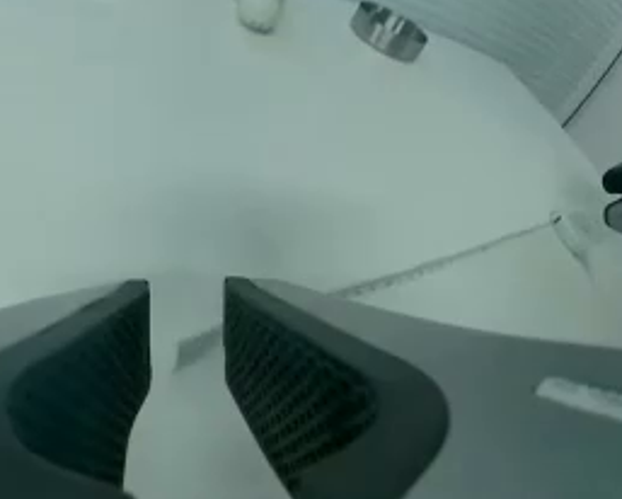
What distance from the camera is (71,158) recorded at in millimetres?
152

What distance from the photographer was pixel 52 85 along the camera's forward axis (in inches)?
6.39

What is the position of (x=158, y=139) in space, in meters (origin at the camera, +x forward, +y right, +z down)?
(0.187, -0.085, -0.059)

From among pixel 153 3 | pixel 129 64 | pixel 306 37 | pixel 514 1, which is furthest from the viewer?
pixel 514 1

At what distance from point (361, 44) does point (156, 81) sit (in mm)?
291

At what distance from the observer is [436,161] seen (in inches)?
12.65

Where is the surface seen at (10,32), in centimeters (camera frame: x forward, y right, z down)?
(15.9, -20.1, -13.5)

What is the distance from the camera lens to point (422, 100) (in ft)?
1.256

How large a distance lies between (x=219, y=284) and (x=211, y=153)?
0.080 m

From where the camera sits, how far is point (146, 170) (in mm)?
173

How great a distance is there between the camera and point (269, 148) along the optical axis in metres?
0.229

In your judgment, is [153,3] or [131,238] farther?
[153,3]

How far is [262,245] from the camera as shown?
0.189 meters

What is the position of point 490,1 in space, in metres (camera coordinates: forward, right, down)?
(0.559, 0.354, -0.400)

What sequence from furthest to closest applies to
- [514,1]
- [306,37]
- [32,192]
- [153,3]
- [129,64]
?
1. [514,1]
2. [306,37]
3. [153,3]
4. [129,64]
5. [32,192]

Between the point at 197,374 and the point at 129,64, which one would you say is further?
the point at 129,64

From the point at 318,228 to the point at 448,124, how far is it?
0.242m

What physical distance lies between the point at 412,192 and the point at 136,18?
26.5 centimetres

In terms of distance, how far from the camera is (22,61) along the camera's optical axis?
0.515 ft

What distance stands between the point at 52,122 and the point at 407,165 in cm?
25.7

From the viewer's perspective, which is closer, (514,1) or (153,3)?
(153,3)

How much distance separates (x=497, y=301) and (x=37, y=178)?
11.09 inches

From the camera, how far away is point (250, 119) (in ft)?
0.768
